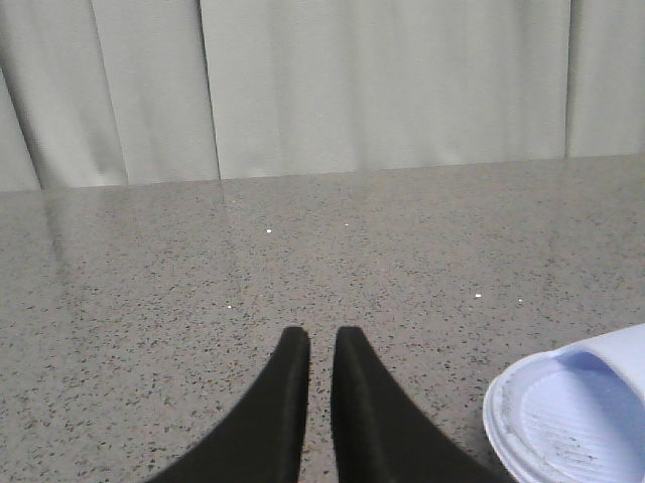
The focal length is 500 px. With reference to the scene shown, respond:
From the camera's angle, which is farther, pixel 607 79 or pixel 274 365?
pixel 607 79

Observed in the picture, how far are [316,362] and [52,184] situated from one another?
1.713 feet

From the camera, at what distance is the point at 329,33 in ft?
1.866

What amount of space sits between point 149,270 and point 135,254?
4.1 centimetres

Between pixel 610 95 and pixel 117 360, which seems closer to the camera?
pixel 117 360

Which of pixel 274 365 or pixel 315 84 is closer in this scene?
pixel 274 365

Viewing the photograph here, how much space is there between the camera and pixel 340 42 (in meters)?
0.577

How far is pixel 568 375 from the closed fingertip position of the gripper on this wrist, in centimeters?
15.3

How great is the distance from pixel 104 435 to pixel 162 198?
366 mm

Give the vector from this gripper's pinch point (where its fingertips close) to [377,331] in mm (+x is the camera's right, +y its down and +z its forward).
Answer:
(33, 33, 179)

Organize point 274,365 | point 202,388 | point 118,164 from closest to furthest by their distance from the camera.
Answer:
1. point 274,365
2. point 202,388
3. point 118,164

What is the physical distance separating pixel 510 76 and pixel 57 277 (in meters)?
0.521

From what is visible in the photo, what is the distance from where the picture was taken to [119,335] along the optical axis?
0.311m

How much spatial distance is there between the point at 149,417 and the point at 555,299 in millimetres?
247

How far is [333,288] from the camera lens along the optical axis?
34.8 cm

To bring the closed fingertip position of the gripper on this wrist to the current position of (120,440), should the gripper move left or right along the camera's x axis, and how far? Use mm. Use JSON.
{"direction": "left", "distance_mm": 92}

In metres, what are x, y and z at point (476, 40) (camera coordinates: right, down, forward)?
(0.175, -0.207, 0.572)

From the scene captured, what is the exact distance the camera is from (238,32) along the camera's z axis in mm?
561

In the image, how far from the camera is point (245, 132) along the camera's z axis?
0.604 metres

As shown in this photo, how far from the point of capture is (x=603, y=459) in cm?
18.1

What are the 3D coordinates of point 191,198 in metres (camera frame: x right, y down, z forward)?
(-0.148, -0.026, 0.560)

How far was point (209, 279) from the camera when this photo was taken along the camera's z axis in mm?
374

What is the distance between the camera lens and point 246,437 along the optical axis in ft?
0.231

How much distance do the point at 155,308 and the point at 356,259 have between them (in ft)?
0.495

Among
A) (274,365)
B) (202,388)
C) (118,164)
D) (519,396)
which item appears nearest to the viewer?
(274,365)

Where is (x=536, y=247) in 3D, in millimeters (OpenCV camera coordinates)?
(165, 20, 387)

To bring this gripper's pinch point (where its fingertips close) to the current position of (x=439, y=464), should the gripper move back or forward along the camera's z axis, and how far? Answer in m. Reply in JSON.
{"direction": "back", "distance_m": 0.051}
